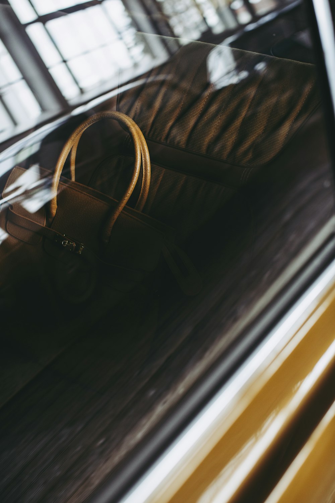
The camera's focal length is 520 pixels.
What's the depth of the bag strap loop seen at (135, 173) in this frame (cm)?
71.2 cm
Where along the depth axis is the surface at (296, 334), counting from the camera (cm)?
65.6 cm
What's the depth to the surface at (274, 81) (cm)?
79.3 cm
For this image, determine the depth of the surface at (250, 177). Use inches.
29.5 in
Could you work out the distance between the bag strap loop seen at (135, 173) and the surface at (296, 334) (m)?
0.301 m
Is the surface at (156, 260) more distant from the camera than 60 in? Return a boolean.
False
